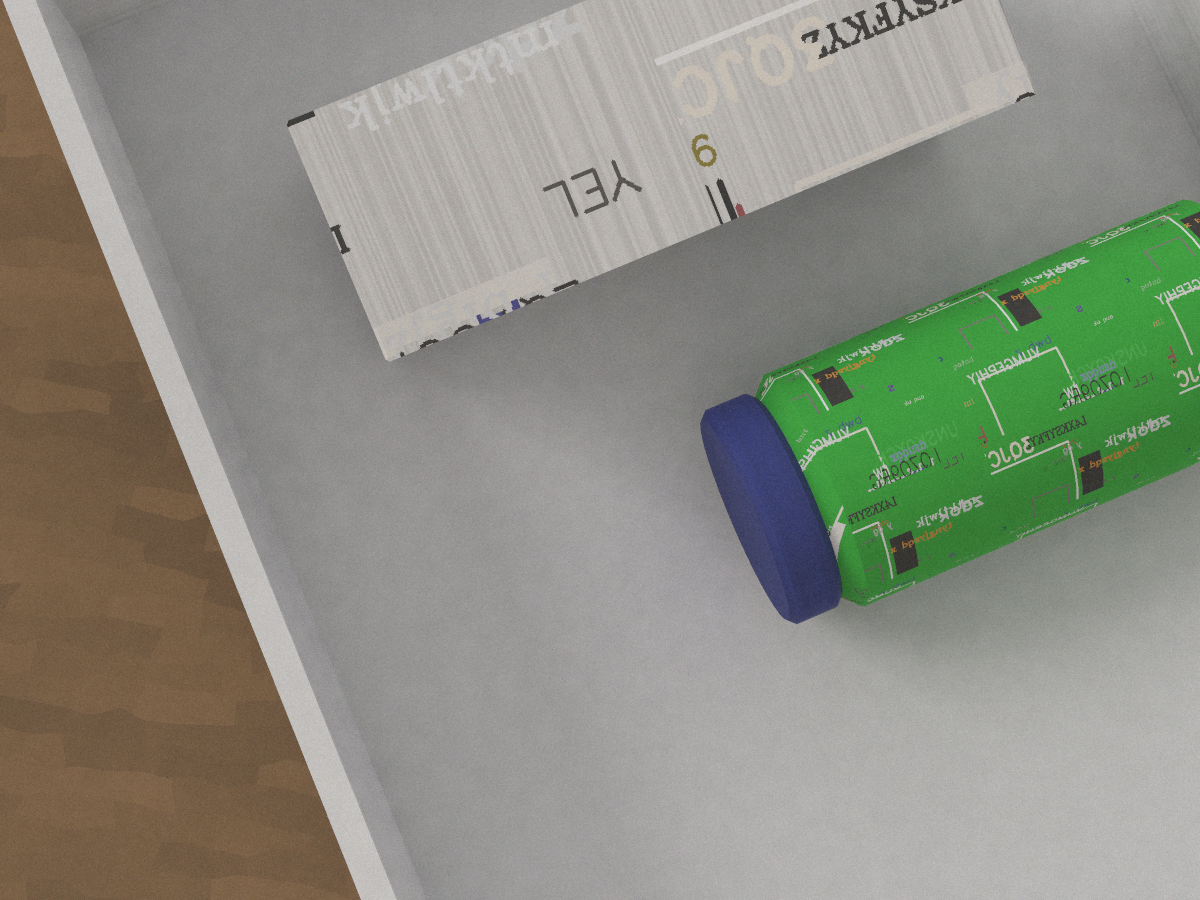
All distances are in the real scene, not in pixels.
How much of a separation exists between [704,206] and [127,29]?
0.657 ft

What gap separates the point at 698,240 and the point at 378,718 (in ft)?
0.531

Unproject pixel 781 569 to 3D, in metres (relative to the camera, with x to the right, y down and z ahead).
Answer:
(0.045, 0.030, 0.511)

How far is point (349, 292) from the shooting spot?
0.580 m

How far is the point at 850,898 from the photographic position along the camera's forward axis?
0.553 m

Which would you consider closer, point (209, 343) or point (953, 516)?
point (953, 516)

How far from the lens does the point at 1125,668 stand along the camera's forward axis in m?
0.563

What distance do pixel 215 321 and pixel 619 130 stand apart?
0.149m

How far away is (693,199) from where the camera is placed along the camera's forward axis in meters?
0.493

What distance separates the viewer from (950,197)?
0.585 m

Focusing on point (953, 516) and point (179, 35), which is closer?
point (953, 516)

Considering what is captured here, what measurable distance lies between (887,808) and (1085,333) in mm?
141

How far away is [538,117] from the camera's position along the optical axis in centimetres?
48.9

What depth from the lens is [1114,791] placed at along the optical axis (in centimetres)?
55.8

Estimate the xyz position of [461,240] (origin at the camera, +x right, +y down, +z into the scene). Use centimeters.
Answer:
(-3.3, -5.0, 48.8)

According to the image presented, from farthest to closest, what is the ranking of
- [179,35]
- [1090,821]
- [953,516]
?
1. [179,35]
2. [1090,821]
3. [953,516]

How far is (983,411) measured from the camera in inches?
19.99
